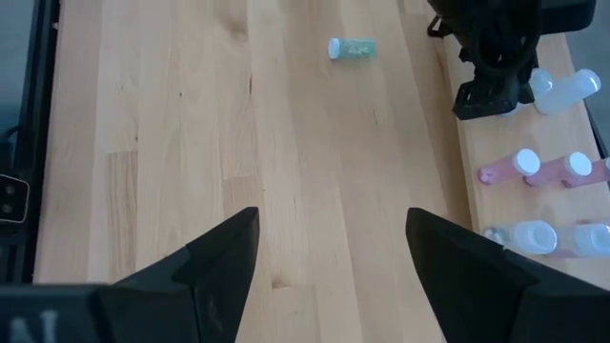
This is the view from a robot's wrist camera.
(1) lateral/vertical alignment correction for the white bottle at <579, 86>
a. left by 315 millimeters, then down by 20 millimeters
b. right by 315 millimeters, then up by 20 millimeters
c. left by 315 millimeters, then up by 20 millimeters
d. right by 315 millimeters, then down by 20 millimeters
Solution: b
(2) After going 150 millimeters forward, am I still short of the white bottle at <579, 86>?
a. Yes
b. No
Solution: a
